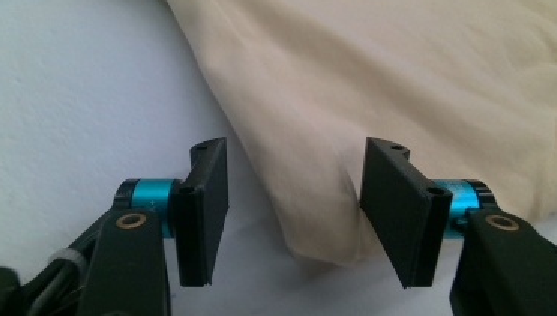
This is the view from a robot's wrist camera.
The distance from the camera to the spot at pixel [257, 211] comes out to twelve centimetres.
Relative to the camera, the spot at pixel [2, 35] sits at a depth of fourteen centimetres.
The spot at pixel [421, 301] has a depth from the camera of twelve centimetres.
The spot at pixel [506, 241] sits six centimetres from the camera.
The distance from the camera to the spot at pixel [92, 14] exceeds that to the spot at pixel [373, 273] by four centimetres.
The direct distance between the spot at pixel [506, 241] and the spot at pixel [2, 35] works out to nineteen centimetres.
